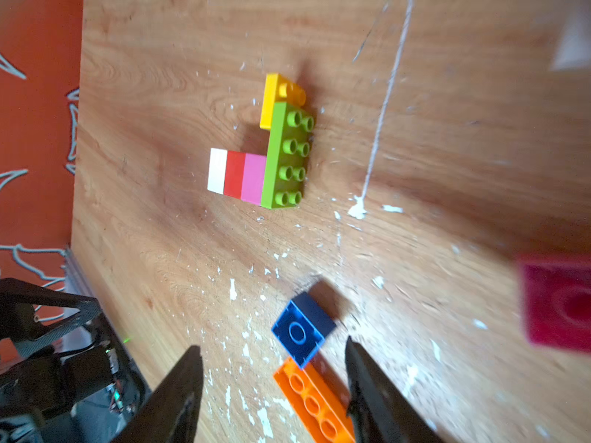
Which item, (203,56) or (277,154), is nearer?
(277,154)

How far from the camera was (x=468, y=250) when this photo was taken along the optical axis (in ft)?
0.450

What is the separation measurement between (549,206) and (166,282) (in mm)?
345

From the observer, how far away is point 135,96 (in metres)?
0.317

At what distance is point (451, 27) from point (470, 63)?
0.070 feet

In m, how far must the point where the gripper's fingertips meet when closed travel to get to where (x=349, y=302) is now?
0.090

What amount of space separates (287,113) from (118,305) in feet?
1.409

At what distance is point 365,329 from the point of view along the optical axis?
0.170 metres

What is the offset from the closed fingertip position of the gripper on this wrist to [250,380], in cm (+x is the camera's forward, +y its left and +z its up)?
(13.8, 3.6, -9.1)

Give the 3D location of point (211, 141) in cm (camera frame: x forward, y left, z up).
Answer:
(23.9, 8.4, 7.4)

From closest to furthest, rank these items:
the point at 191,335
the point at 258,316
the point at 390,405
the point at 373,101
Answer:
the point at 390,405
the point at 373,101
the point at 258,316
the point at 191,335

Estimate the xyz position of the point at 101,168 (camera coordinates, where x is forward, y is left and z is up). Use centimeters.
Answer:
(39.9, 33.8, 8.5)

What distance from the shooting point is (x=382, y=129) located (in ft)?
0.508

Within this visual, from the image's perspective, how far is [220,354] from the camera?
256 millimetres

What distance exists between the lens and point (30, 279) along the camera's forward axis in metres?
0.517

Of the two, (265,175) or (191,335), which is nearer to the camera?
(265,175)

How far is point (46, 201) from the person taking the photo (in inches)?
19.27

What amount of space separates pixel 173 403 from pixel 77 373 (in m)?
0.434

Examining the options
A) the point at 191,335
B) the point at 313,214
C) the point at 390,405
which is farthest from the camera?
the point at 191,335

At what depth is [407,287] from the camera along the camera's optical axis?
155mm

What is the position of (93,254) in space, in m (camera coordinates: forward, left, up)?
(0.449, 0.394, -0.059)

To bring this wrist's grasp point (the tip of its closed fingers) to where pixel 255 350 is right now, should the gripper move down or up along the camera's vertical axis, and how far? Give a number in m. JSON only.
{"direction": "down", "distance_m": 0.062}

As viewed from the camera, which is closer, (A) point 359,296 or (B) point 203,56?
(A) point 359,296

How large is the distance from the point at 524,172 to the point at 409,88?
68 mm

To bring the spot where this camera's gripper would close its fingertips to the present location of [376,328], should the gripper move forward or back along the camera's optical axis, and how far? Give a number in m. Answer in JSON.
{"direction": "forward", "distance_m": 0.070}

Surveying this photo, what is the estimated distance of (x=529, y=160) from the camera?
0.402ft

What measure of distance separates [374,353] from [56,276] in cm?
74.6
